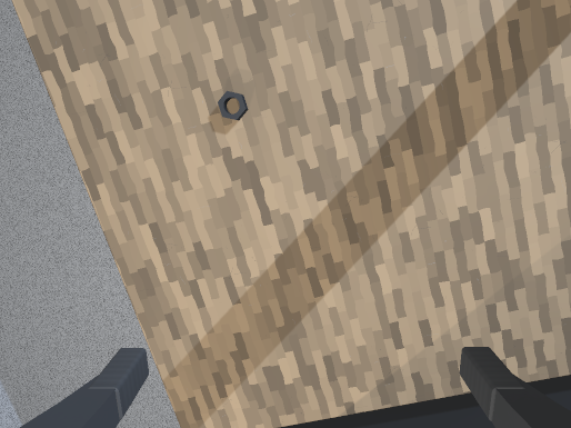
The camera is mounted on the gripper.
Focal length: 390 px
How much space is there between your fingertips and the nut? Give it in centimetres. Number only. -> 32.6
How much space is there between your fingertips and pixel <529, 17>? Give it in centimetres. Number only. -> 40.5
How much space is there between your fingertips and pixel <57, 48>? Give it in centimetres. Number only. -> 43.8
